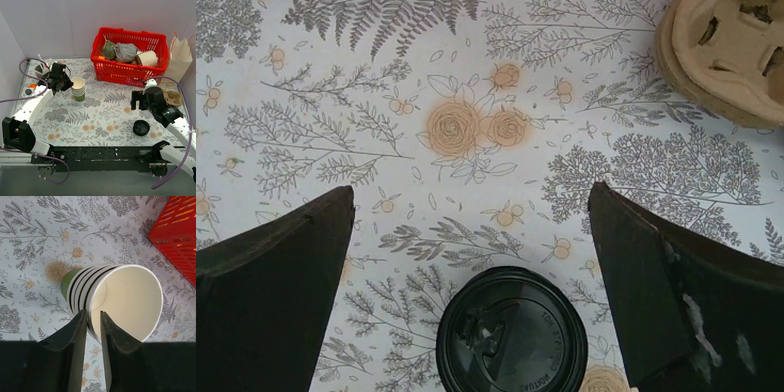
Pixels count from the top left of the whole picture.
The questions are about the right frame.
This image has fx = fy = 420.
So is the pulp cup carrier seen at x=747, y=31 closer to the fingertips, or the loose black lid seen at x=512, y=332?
the loose black lid
